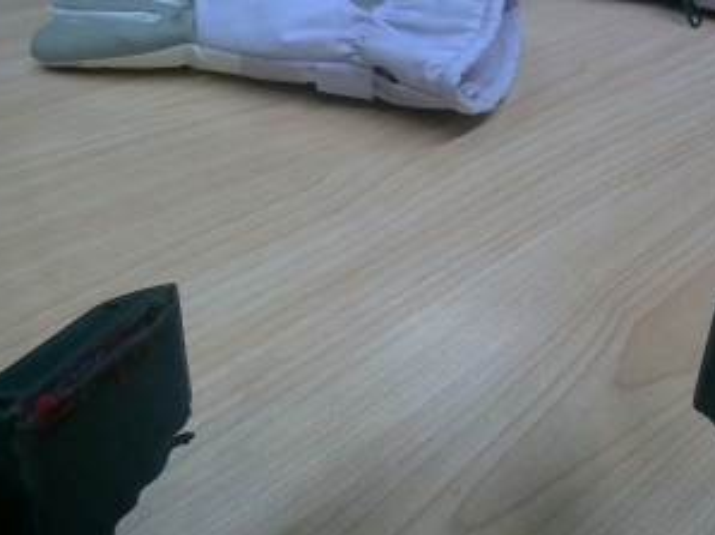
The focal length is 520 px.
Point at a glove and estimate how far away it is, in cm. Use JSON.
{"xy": [413, 53], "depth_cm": 21.2}
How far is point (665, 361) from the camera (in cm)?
14.7
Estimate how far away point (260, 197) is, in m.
0.198
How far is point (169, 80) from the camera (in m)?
0.266
